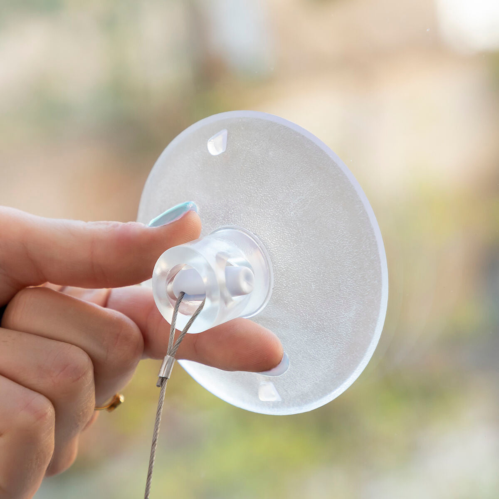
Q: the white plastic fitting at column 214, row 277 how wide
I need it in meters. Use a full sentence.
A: The real width of the white plastic fitting at column 214, row 277 is roughly 0.021 m.
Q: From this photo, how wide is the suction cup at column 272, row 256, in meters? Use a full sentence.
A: The width of the suction cup at column 272, row 256 is 0.084 m.
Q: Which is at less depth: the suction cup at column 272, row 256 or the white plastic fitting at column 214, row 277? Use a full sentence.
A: Looking at the suction cup at column 272, row 256 and the white plastic fitting at column 214, row 277, the camera sits closer to the white plastic fitting.
